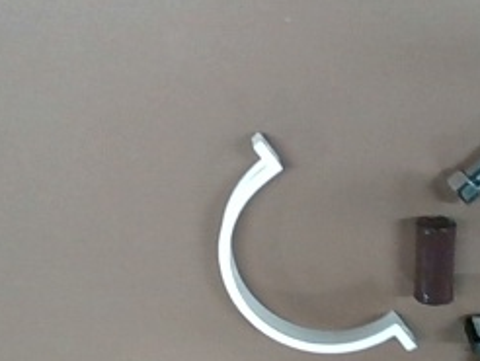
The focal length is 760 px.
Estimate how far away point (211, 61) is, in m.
0.535
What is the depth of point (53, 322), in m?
0.595
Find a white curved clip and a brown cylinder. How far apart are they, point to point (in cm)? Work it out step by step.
White curved clip: at (389, 326), depth: about 57.3 cm
Brown cylinder: at (436, 229), depth: about 54.7 cm
Difference in the image plane: about 8.1 cm
Depth difference = 57.3 - 54.7 = 2.6 cm
Total distance = sqrt(difference in the image plane^2 + depth difference^2) = sqrt(8.1^2 + 2.6^2) = 8.5 cm
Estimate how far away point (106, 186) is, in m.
0.563
